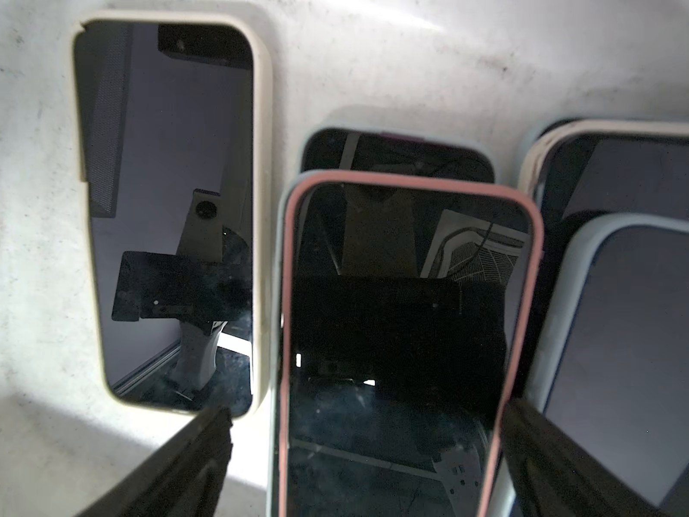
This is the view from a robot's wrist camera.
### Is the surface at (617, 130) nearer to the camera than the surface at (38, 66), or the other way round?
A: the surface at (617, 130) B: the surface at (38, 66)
A: the surface at (617, 130)

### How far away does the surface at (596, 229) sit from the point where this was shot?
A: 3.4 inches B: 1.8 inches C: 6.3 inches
A: 3.4 inches

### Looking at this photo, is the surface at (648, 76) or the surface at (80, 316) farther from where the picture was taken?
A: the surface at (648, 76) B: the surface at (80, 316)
B: the surface at (80, 316)

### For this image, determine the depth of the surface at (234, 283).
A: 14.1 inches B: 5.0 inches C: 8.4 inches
B: 5.0 inches

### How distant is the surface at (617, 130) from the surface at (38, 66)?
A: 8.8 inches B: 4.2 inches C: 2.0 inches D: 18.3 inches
A: 8.8 inches

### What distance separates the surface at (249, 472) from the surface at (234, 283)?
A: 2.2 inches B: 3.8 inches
B: 3.8 inches

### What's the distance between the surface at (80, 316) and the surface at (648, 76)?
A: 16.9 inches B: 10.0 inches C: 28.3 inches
B: 10.0 inches

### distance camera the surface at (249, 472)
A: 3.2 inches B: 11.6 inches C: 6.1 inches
C: 6.1 inches

